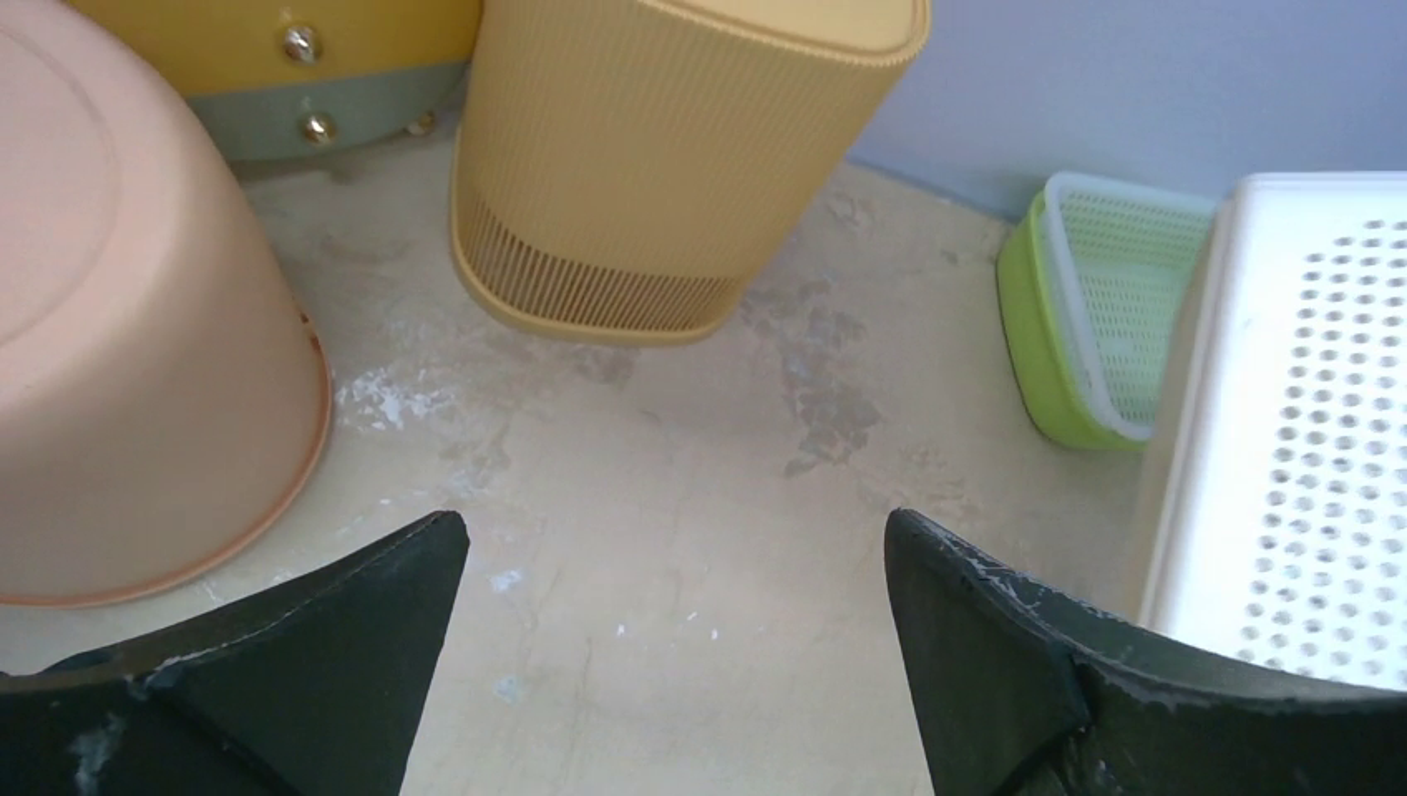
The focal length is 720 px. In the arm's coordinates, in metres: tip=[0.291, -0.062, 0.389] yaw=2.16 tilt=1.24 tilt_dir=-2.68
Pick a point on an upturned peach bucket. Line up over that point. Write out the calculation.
Upturned peach bucket: at (116, 332)
Spot straight below the gripper: (491, 629)
Offset right in the picture ≈ -0.154 m
Offset up in the picture ≈ 0.075 m
Picture right, in the arm's axes = (cos(yaw), sin(yaw)) = (cos(2.16), sin(2.16)) = (-0.556, 0.831)
Picture up, in the arm's axes = (-sin(yaw), cos(yaw)) = (-0.831, -0.556)
Move = offset right × picture right + offset up × picture up = -0.154 × (-0.556, 0.831) + 0.075 × (-0.831, -0.556) = (0.023, -0.170) m
Target = tip + move = (0.291, -0.062) + (0.023, -0.170) = (0.314, -0.232) m
Length of the move = √(0.023² + (-0.170)²) = 0.172 m
Lined up to begin with (within 0.02 m)? 0.172 ≥ 0.02, so no
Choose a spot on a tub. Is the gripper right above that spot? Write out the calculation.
Tub: at (1311, 465)
Spot straight below the gripper: (491, 629)
Offset right in the picture ≈ 0.316 m
Offset up in the picture ≈ 0.061 m
Picture right, in the arm's axes = (cos(yaw), sin(yaw)) = (cos(2.16), sin(2.16)) = (-0.556, 0.831)
Picture up, in the arm's axes = (-sin(yaw), cos(yaw)) = (-0.831, -0.556)
Move = offset right × picture right + offset up × picture up = 0.316 × (-0.556, 0.831) + 0.061 × (-0.831, -0.556) = (-0.226, 0.229) m
Target = tip + move = (0.291, -0.062) + (-0.226, 0.229) = (0.065, 0.167) m
Length of the move = √((-0.226)² + 0.229²) = 0.322 m
Lined up (within 0.02 m)? 0.322 ≥ 0.02, so no
